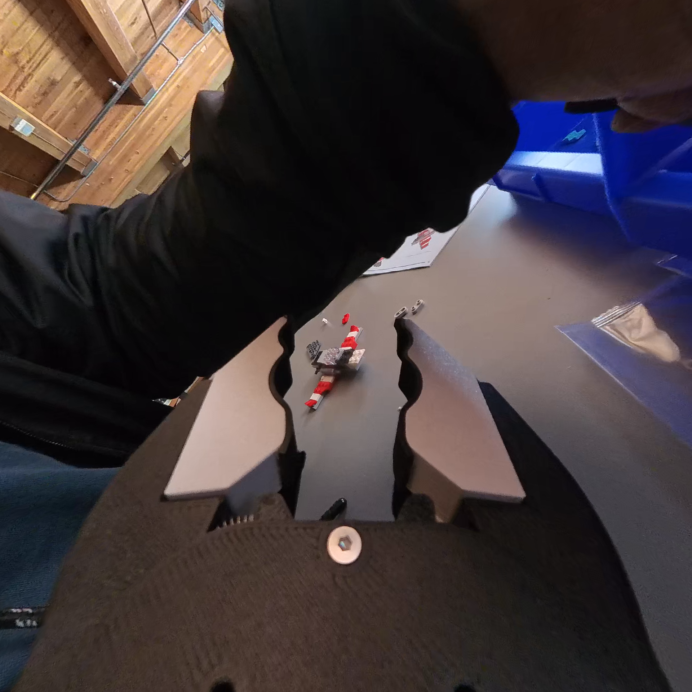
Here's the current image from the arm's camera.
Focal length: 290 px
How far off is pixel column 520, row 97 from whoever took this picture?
The camera is 7.5 centimetres from pixel column 520, row 97.
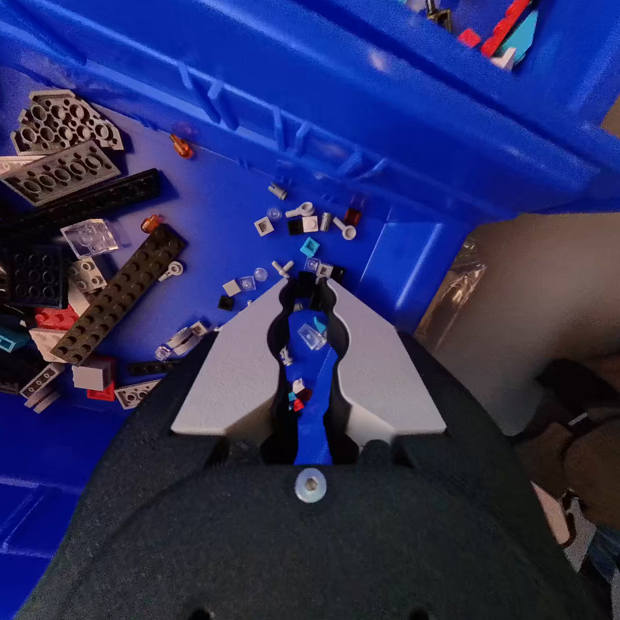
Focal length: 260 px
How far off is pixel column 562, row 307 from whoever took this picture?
The camera is 18.2 centimetres from pixel column 562, row 307.
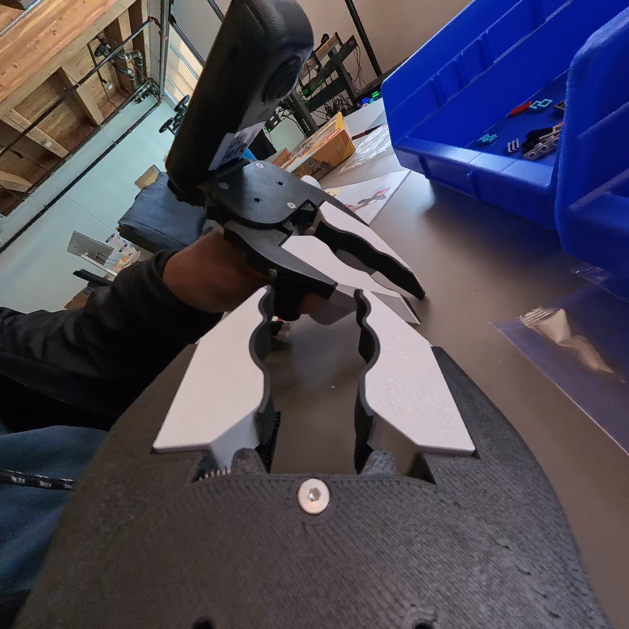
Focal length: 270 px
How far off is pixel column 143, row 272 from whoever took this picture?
The camera is 20.3 centimetres from pixel column 143, row 272.
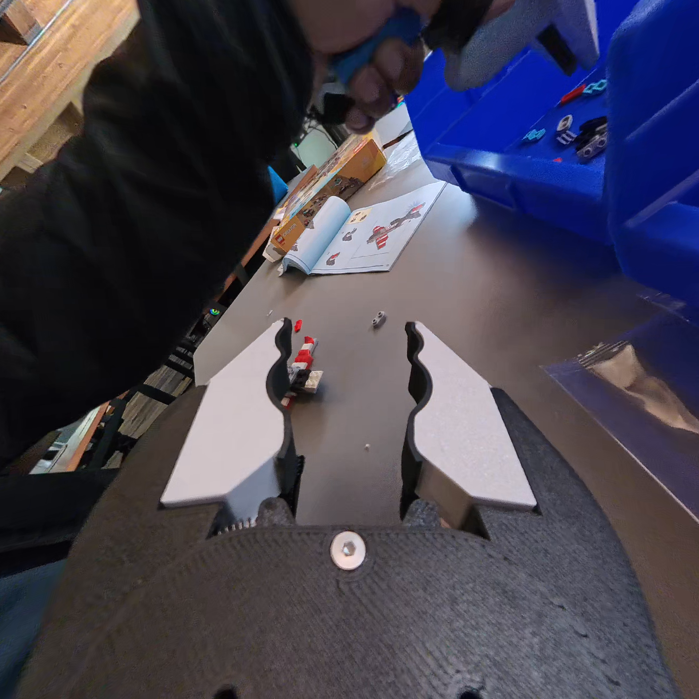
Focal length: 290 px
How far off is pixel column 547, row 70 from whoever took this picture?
The camera is 24.0 centimetres from pixel column 547, row 70.
